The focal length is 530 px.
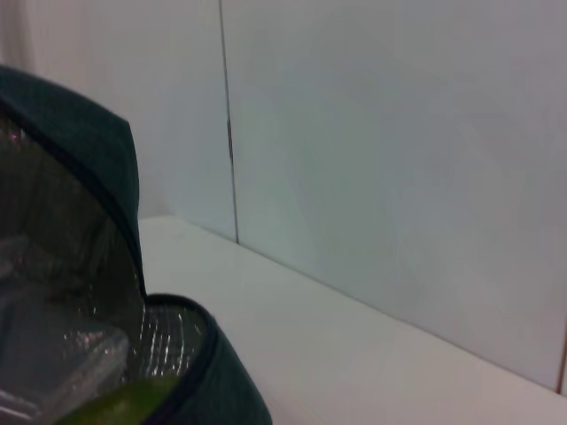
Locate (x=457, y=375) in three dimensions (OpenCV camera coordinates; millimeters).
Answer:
(122, 117, 391)

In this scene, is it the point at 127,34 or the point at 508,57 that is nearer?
the point at 508,57

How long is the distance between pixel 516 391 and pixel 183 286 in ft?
1.059

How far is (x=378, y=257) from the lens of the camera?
0.451 m

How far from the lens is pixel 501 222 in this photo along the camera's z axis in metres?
0.361

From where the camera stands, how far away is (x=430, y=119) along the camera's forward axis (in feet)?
1.234

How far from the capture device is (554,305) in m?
0.352

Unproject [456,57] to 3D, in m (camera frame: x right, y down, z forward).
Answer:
(0.108, -0.101, 0.348)

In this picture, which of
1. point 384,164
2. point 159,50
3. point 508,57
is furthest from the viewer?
point 159,50

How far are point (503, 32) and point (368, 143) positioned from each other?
0.430 ft

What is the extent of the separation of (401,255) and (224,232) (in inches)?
11.54

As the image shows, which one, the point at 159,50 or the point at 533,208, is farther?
the point at 159,50

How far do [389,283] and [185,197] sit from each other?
0.359 meters

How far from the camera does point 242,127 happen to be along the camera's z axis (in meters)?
0.548

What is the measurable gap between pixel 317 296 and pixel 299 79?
20.6 centimetres

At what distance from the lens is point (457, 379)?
388 millimetres

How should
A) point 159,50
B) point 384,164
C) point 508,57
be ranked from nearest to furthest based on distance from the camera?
1. point 508,57
2. point 384,164
3. point 159,50

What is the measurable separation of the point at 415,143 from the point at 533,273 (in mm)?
118

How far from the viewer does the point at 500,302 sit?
38.0 cm

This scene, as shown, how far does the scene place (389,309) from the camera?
18.35 inches

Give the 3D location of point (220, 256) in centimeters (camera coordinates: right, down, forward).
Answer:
(-8.0, 4.8, 61.6)

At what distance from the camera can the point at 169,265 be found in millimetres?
601

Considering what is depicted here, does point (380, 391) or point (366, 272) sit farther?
point (366, 272)
